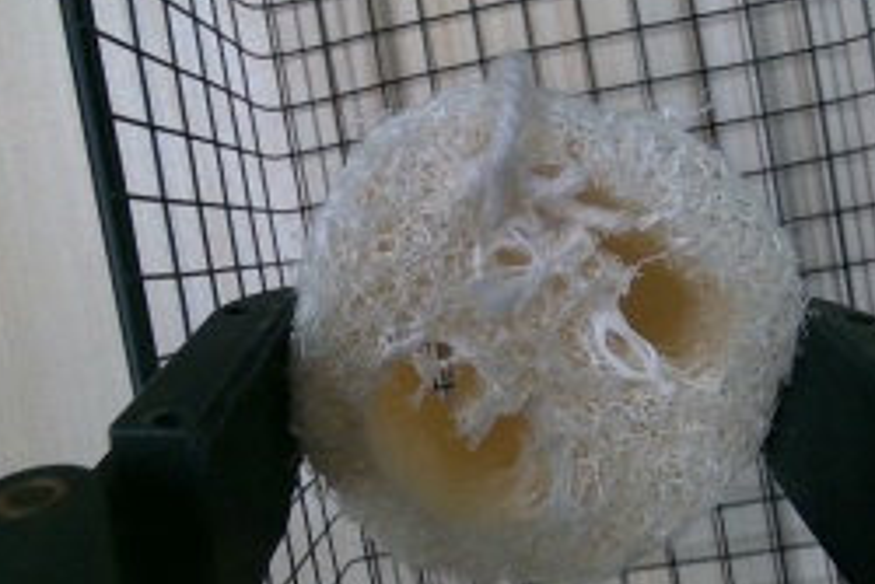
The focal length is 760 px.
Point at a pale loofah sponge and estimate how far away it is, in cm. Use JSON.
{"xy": [551, 288], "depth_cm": 7.1}
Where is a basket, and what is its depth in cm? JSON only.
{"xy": [852, 12], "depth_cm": 17.9}
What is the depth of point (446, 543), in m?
0.077
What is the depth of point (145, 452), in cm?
6.5
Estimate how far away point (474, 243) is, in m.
0.069
